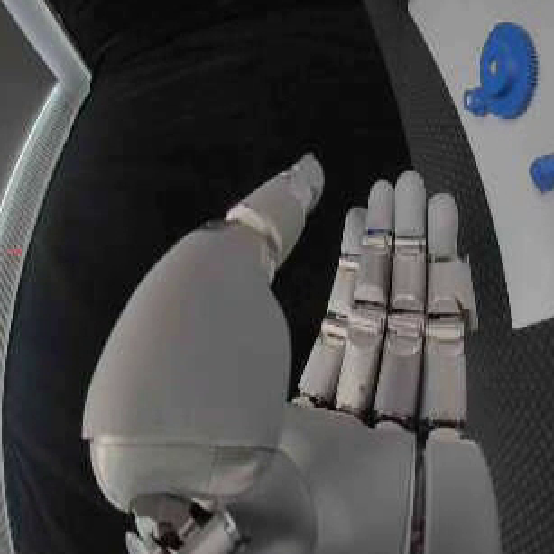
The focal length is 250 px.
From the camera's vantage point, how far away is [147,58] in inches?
46.43

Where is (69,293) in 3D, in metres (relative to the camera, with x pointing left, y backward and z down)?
(0.861, -0.818, 0.063)

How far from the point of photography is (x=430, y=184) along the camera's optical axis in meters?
0.282

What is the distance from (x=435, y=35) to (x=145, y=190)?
3.260 feet

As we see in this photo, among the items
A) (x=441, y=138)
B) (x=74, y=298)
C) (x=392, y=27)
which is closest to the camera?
(x=441, y=138)

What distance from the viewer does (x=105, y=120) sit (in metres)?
1.091

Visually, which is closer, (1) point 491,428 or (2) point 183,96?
(1) point 491,428

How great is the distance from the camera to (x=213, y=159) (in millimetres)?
846

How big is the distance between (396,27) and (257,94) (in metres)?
0.660

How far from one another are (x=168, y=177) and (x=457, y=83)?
3.068 ft

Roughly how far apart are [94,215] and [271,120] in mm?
824

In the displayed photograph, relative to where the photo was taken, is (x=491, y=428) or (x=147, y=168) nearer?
(x=491, y=428)

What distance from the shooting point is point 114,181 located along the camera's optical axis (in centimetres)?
93.9

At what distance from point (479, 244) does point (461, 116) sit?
107 mm

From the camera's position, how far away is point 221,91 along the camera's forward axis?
928mm

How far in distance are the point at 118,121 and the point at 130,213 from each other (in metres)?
0.562

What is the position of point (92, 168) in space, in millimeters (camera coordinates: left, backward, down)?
(928, -996, -423)

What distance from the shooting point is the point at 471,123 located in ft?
0.564

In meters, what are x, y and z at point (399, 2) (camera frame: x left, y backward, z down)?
(-0.198, -0.273, -0.357)

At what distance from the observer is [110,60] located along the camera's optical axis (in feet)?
4.009

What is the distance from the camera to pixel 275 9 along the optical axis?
1019mm

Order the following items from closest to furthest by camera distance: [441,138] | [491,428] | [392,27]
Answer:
[491,428] < [441,138] < [392,27]

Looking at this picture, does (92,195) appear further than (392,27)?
Yes
